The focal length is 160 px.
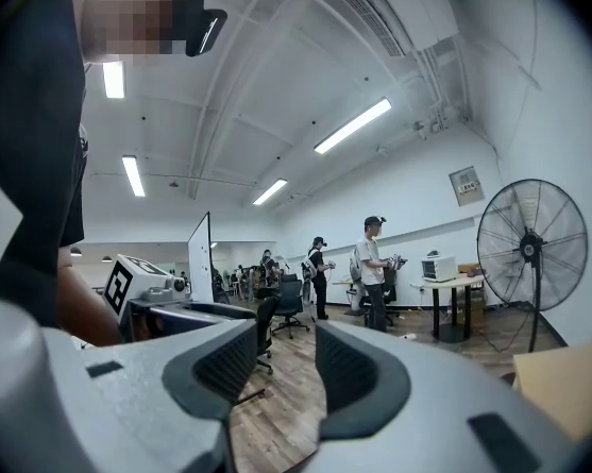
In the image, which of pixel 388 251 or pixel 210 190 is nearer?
pixel 388 251

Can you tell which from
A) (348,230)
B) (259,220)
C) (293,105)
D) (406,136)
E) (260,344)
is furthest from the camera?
(259,220)

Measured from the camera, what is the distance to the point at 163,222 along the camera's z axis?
3487 mm

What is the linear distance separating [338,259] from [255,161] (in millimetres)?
3062

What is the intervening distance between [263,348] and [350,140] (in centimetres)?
366.2

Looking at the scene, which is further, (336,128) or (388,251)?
(388,251)

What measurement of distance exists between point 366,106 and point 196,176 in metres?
3.743

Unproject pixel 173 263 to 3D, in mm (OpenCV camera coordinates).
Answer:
(-3980, 832, 4373)

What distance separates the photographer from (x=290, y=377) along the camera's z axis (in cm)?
138.6

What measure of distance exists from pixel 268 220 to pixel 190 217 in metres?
2.468

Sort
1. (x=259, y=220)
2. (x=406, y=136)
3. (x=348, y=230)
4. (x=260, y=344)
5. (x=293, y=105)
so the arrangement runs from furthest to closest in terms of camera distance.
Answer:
1. (x=259, y=220)
2. (x=348, y=230)
3. (x=406, y=136)
4. (x=293, y=105)
5. (x=260, y=344)

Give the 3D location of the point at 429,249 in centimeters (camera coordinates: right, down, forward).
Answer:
(246.1, 20.3, 248.6)

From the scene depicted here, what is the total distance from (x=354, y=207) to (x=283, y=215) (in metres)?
2.635

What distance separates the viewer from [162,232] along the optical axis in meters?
3.436

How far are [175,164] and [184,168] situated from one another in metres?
0.223

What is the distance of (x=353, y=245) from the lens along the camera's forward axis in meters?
3.607

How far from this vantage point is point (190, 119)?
6.646 ft

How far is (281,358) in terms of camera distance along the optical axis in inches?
71.11

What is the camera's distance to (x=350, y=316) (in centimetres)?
309.2

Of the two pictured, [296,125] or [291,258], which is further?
[291,258]

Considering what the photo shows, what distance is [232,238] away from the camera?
15.078ft

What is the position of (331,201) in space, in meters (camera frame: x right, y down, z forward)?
(0.900, -0.904, 4.050)

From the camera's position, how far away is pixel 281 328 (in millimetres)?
2701
